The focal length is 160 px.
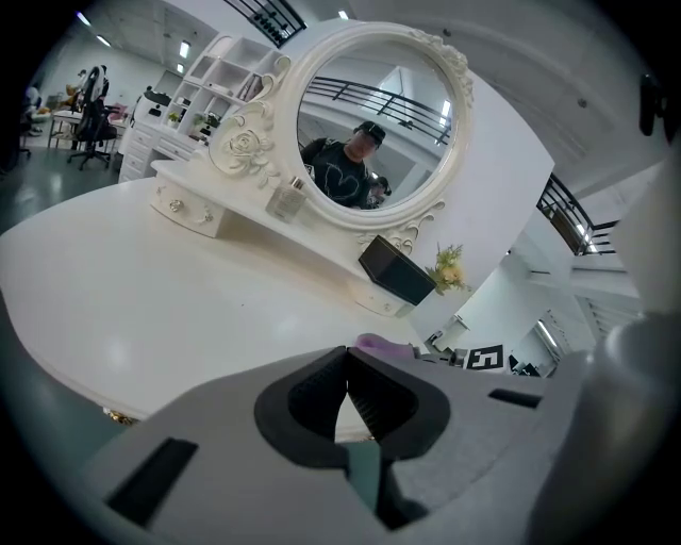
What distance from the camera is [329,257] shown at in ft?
1.160

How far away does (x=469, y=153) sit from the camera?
39.0 cm

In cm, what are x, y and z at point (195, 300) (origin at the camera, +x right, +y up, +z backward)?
(-19.5, -4.2, -16.5)

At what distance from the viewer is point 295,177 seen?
303 millimetres

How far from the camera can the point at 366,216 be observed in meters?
0.434

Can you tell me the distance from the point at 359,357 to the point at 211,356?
0.166 metres

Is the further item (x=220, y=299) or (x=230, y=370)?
(x=220, y=299)

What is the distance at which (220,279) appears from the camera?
0.725ft

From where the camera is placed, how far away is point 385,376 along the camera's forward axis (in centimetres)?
6.8

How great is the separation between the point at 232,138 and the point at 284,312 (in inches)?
15.20

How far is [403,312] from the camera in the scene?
0.556 meters

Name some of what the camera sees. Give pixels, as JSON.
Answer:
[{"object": "cloth", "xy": [380, 346]}]

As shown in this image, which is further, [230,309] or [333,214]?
[333,214]

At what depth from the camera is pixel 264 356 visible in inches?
7.06

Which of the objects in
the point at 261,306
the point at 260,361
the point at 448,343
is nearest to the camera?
the point at 260,361

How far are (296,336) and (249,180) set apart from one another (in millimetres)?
361

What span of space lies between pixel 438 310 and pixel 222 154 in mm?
965

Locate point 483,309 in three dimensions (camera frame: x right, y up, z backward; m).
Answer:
(2.845, -0.814, -2.591)
